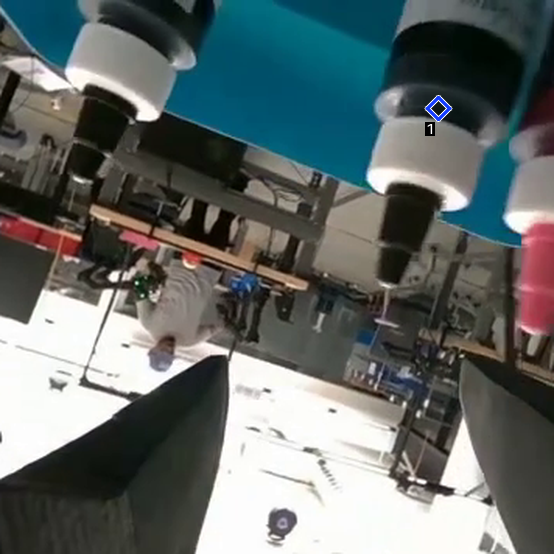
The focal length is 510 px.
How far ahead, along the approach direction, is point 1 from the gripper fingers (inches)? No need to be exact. Something like 1 in.
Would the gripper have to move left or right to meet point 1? For point 1, it's right.
